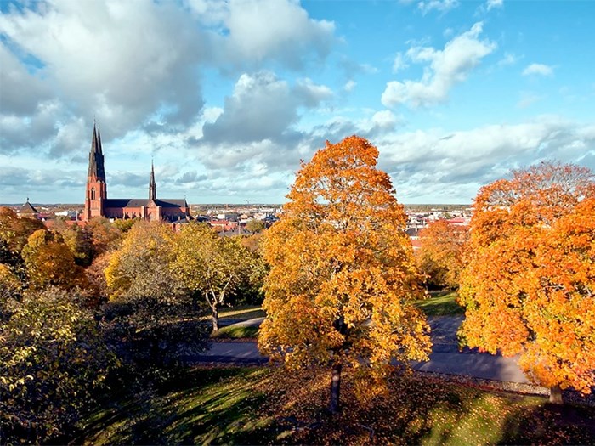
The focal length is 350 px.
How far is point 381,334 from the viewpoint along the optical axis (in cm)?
1019

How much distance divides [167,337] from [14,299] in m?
6.02

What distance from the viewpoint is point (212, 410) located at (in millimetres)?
12547

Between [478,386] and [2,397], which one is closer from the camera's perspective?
[2,397]

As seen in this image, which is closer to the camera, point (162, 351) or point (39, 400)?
point (39, 400)

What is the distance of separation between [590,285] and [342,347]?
727 centimetres

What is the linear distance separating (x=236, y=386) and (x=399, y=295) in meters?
8.58

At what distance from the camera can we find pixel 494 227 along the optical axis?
13773mm

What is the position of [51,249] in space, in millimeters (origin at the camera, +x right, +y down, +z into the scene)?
(-19657, 2105, 27703)

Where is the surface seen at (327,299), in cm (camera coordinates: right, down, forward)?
(90, 227, 1031)

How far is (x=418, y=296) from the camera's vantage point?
10711 millimetres

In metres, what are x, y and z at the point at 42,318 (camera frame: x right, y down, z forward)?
(-6.05, 2.26, 8.24)

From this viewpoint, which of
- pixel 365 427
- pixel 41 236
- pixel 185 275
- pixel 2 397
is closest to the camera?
pixel 2 397

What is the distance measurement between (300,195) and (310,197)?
335 millimetres

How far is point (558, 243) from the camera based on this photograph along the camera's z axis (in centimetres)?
1050

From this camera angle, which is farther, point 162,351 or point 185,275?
point 185,275

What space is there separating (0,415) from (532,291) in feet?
45.2

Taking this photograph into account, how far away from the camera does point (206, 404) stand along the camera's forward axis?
43.1ft

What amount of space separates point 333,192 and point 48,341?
27.3 ft

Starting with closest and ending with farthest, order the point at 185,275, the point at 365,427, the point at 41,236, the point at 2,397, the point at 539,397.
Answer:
the point at 2,397, the point at 365,427, the point at 539,397, the point at 185,275, the point at 41,236

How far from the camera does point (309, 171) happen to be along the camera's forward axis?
11141mm

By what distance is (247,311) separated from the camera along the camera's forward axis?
31344 millimetres

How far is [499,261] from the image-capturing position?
11359 millimetres
